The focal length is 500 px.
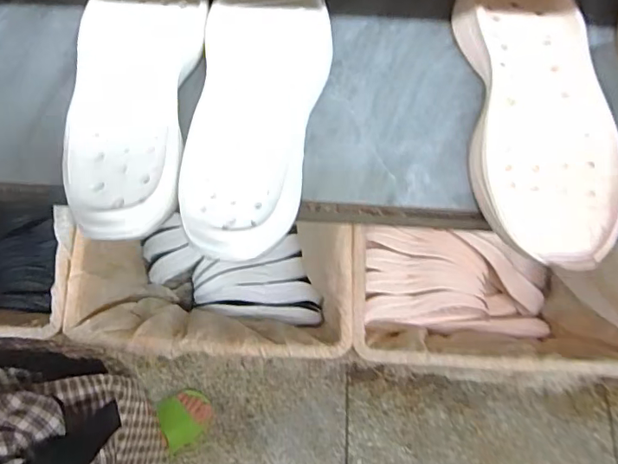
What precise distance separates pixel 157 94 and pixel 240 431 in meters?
1.03

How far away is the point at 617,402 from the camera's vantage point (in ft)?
4.34

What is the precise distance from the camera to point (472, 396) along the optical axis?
131.0cm

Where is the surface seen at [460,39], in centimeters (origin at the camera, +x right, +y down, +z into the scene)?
(13.2, -17.0, 44.1)

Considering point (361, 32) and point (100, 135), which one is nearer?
point (100, 135)

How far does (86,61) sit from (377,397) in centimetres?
109.8

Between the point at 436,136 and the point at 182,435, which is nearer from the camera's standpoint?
the point at 436,136

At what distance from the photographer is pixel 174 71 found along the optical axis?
1.320ft

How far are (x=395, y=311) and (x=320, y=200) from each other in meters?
0.65

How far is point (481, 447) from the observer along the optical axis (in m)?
1.28

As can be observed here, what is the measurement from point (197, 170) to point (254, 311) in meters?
0.74

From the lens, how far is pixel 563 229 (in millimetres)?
379

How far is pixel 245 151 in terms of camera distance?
1.244 feet

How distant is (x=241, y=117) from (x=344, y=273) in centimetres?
46.5

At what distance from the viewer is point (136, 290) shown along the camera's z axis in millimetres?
1005

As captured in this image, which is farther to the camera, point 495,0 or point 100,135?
point 495,0

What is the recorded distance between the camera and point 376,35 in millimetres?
451

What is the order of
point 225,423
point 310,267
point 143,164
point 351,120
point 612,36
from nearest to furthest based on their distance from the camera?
point 143,164, point 351,120, point 612,36, point 310,267, point 225,423

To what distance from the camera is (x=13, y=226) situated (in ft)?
3.53

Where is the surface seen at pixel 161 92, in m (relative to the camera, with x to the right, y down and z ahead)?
(-0.123, -0.116, 0.394)

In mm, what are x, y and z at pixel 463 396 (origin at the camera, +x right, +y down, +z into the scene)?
(374, 403, 1310)

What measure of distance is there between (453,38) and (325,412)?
1.02 metres

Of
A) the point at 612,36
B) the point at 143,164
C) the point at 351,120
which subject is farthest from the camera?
the point at 612,36
